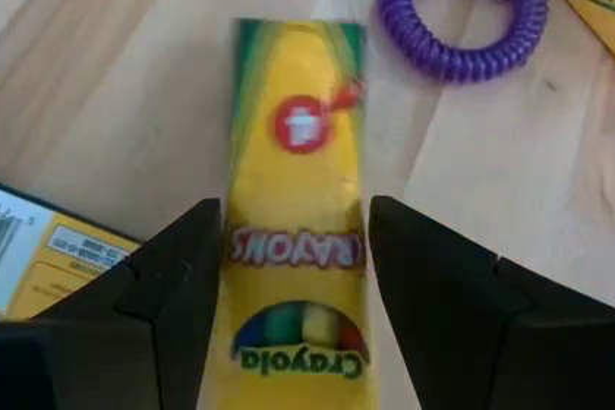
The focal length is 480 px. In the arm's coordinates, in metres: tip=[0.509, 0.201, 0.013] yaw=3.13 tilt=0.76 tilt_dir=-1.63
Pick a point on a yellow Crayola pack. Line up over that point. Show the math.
Yellow Crayola pack: at (290, 358)
Spot straight below the gripper: (307, 226)
Gap right in the image ≈ -0.004 m
Gap up in the image ≈ -0.028 m
Image right, in the arm's axes = (cos(yaw), sin(yaw)) = (cos(3.13), sin(3.13)) = (-1.000, 0.012)
Image up, in the arm's axes = (-sin(yaw), cos(yaw)) = (-0.012, -1.000)
Move = gap right × image right + gap up × image up = -0.004 × (-1.000, 0.012) + (-0.028) × (-0.012, -1.000) = (0.004, 0.028) m
Target = tip + move = (0.509, 0.201) + (0.004, 0.028) = (0.513, 0.229) m
Length of the move = √(0.004² + 0.028²) = 0.028 m
Already lined up (within 0.02 m)? 0.028 ≥ 0.02, so no
